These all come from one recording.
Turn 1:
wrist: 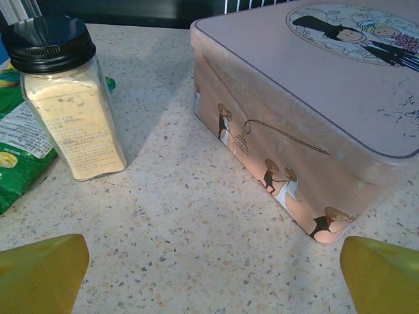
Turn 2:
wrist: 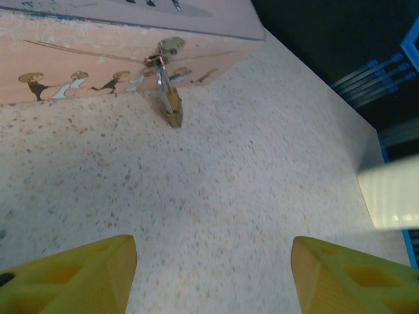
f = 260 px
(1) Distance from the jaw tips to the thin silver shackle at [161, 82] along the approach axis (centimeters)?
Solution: 13.8
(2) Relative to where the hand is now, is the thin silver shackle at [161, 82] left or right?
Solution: left
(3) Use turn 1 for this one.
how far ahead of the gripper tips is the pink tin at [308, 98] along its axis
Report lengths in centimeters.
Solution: 6.8
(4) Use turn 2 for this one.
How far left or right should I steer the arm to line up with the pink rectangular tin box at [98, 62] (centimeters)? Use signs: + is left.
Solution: 7.6
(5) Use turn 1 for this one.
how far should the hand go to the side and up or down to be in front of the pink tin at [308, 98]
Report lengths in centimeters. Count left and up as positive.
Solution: -5.0, 3.9
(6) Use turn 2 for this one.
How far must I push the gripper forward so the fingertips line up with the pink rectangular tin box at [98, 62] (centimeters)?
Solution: 10.5
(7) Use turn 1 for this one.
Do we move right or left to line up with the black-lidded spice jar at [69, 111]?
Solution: left
